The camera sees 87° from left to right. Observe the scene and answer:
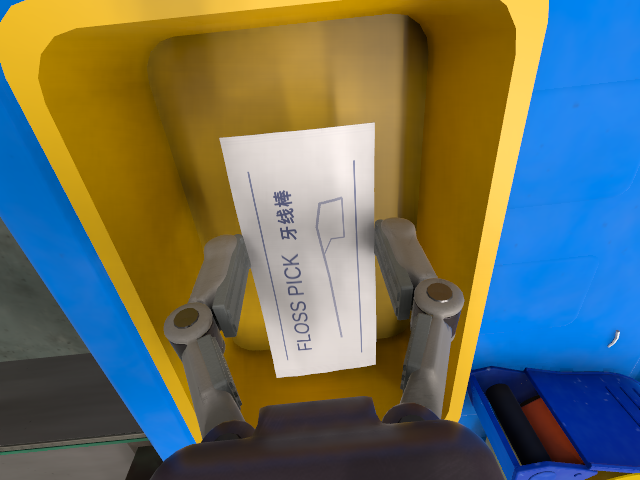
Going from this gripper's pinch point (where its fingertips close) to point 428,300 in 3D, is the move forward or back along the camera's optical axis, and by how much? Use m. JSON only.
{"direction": "back", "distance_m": 0.030}

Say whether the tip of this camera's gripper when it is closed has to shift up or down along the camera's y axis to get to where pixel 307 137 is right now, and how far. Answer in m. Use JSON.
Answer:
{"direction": "up", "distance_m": 0.037}

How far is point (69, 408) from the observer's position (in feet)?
1.849

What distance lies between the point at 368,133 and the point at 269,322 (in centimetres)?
8.9

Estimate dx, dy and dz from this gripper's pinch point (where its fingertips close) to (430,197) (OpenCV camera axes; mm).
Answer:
(51, -24, 26)

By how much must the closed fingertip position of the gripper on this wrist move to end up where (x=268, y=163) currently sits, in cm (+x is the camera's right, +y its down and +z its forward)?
(-1.3, -3.0, -1.2)

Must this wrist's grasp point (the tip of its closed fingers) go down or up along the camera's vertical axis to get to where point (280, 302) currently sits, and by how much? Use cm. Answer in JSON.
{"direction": "down", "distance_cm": 2.0}

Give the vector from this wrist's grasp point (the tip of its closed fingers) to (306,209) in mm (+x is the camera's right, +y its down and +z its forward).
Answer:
(-2, -16, -3)

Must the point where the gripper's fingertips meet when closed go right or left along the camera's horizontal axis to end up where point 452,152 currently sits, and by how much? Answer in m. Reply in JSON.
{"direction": "right", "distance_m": 0.050}

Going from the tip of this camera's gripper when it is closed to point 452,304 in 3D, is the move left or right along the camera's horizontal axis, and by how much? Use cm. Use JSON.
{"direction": "right", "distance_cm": 3.8}

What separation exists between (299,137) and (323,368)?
10.9 cm

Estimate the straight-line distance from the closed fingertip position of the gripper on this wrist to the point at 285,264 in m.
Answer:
0.014

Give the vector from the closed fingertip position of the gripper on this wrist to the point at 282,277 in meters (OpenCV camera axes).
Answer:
(-0.012, 0.009, 0.013)

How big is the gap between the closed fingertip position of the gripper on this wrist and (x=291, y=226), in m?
0.013

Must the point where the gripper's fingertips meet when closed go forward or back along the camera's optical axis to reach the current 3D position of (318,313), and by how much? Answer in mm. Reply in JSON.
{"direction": "forward", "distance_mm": 22}

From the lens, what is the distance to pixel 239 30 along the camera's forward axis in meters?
0.123

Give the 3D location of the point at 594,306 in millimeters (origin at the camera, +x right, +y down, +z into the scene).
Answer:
(169, 41, 208)

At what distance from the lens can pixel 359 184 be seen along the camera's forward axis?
0.377 ft

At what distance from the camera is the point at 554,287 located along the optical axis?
198 mm

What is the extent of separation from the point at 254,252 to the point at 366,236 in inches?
1.66
